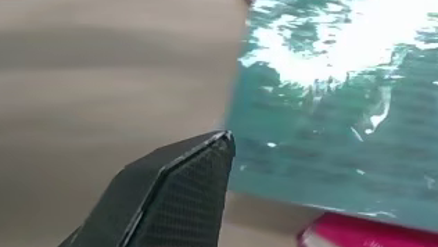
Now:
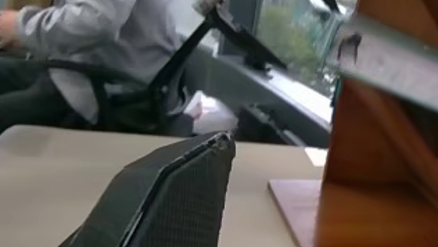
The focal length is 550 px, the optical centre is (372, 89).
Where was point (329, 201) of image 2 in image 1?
out of view
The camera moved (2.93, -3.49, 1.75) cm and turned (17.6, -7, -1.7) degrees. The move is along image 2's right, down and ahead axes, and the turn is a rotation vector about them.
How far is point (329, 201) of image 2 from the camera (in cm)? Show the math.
Match in image 1: out of view, so can't triangulate
Depth ≈ 55.6 cm
